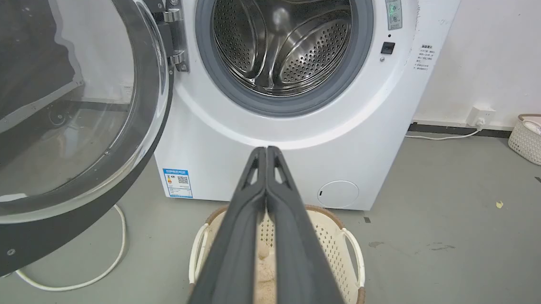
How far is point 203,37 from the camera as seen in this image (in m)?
0.44

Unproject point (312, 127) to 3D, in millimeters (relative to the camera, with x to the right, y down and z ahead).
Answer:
(98, -58, 545)

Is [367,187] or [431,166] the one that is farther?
[431,166]

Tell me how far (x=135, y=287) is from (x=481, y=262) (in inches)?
34.33

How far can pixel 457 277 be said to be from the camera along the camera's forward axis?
1.885 ft

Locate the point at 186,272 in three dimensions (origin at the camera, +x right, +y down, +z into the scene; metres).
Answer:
(-0.196, 0.282, 0.554)

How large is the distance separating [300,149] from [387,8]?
0.34 m

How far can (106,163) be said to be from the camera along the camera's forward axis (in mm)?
330

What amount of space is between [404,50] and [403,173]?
0.59 meters

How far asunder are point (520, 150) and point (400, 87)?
104.3 cm

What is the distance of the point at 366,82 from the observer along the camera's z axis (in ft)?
1.57

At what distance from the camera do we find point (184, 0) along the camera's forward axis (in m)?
0.40

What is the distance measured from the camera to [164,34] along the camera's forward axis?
1.280 ft

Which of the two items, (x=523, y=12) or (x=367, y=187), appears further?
(x=523, y=12)

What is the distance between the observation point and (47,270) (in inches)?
21.03

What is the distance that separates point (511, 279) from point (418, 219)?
0.25 m

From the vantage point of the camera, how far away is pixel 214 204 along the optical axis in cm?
71.2

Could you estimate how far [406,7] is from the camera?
1.275 feet

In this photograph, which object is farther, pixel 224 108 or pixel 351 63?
pixel 224 108

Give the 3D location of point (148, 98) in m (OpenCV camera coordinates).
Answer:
(-0.177, -0.077, 0.331)

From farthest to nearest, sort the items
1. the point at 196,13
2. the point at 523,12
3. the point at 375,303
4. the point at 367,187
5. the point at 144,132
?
the point at 523,12 > the point at 367,187 > the point at 375,303 > the point at 196,13 > the point at 144,132

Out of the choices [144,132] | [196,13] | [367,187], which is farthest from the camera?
[367,187]

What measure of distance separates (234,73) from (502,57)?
1.15 metres
